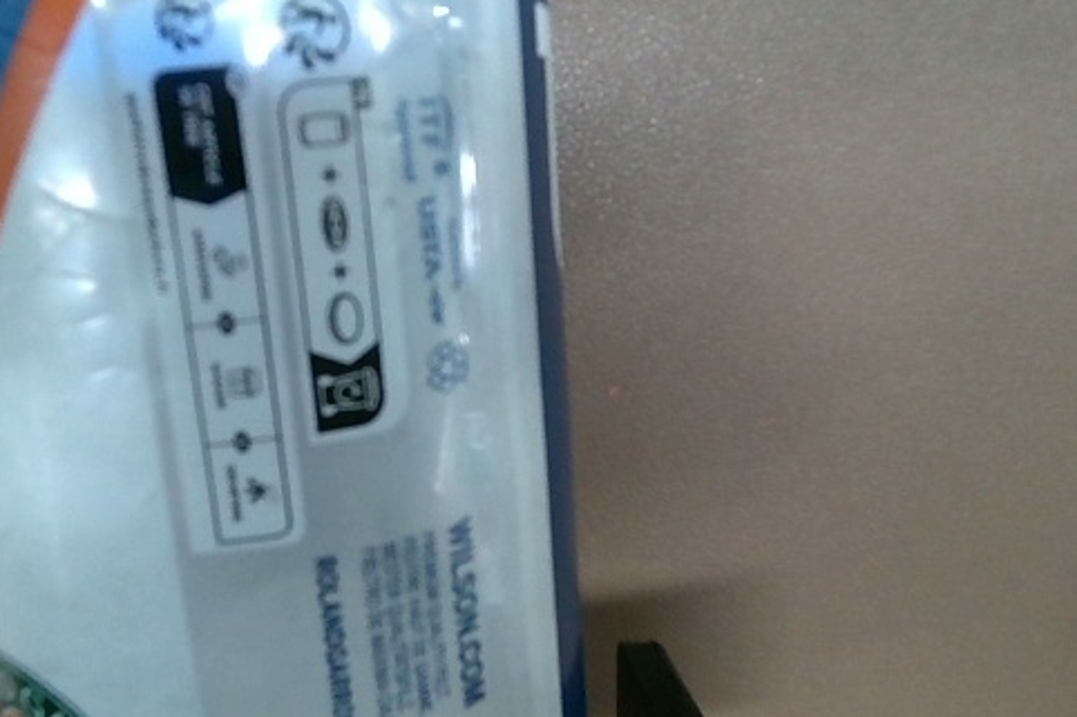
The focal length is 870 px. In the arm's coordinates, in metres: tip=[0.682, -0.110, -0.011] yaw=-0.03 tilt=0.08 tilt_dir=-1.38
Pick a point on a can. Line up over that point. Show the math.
Can: at (208, 63)
Spot straight below the gripper: (364, 659)
Offset right in the picture ≈ -0.009 m
Offset up in the picture ≈ 0.101 m
Picture right, in the arm's axes = (cos(yaw), sin(yaw)) = (cos(-0.03), sin(-0.03)) = (1.000, -0.030)
Picture up, in the arm's axes = (-sin(yaw), cos(yaw)) = (0.030, 1.000)
Move = offset right * picture right + offset up * picture up = -0.009 * (1.000, -0.030) + 0.101 * (0.030, 1.000) = (-0.006, 0.101) m
Goal = tip + move = (0.682, -0.110) + (-0.006, 0.101) = (0.676, -0.009) m
Length of the move = sqrt((-0.006)^2 + 0.101^2) = 0.101 m
Lined up to begin with (within 0.02 m)? 0.101 >= 0.02, so no
